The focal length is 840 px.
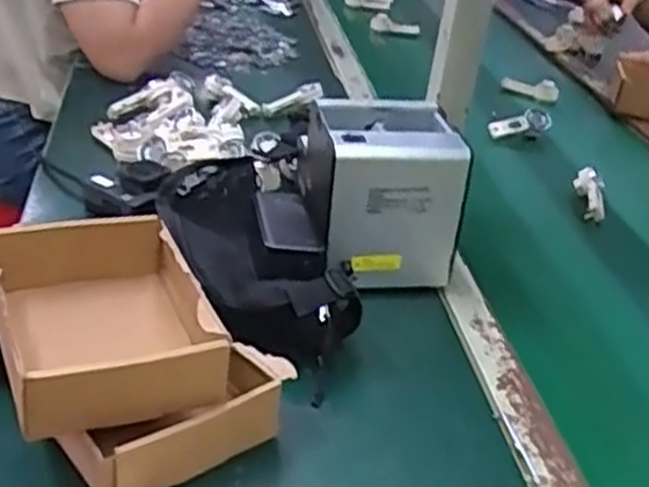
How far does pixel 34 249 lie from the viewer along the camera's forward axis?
0.640 meters

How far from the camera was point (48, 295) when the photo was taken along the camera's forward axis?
25.16 inches

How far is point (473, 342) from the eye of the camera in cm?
74.4

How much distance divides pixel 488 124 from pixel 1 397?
32.46 inches

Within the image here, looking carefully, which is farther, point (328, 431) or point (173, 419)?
point (328, 431)

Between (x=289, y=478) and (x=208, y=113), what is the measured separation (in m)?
0.614

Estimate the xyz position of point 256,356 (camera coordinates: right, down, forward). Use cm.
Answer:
(-4.9, 8.1, 60.2)

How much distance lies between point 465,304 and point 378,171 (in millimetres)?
161

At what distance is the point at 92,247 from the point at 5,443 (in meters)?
0.158

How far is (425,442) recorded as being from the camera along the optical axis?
0.630 meters

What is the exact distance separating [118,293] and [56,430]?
0.151m

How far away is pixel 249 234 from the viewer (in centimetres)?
84.3

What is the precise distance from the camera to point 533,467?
24.05 inches

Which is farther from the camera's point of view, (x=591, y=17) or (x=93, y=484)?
(x=591, y=17)

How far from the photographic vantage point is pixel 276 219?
2.574ft

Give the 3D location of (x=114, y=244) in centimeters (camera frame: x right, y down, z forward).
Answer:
(-16.5, 0.0, 66.0)

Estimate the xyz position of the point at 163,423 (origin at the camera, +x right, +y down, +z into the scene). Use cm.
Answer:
(-10.5, 11.7, 54.7)

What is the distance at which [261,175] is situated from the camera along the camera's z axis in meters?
0.922

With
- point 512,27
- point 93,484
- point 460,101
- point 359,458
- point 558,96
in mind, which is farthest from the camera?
point 512,27

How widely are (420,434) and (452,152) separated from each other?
250 millimetres

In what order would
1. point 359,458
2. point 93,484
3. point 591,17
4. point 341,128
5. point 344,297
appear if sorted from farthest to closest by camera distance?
point 591,17
point 341,128
point 344,297
point 359,458
point 93,484

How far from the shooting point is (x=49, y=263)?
2.143 ft

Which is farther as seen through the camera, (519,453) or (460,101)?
(460,101)
